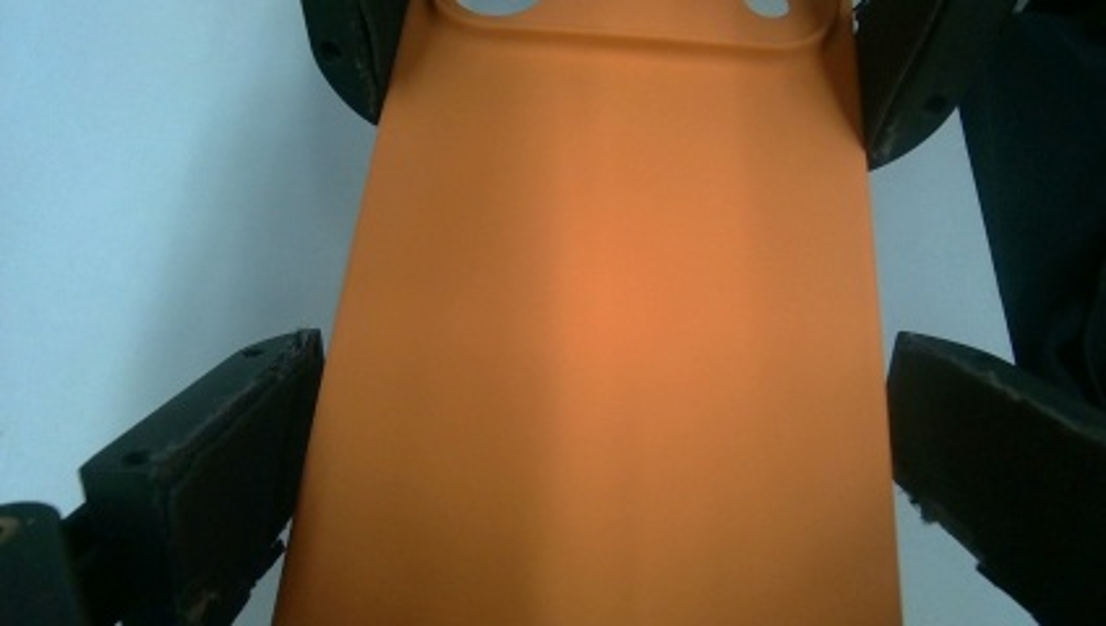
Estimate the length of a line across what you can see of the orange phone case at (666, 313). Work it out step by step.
True size ≈ 7.4 cm
Endpoints: (340, 313), (877, 313)
Size in pixels = 877 - 340 = 537 px
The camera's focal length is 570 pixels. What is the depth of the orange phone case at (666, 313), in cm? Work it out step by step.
Depth = focal length × true size / size in pixels = 570 × 7.4 / 537 = 7.9 cm
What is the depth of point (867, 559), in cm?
7.1
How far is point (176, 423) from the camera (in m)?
0.059
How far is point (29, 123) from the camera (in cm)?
16.7
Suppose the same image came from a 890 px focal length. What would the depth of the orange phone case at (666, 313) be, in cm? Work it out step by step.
Depth = focal length × true size / size in pixels = 890 × 7.4 / 537 = 12.3 cm
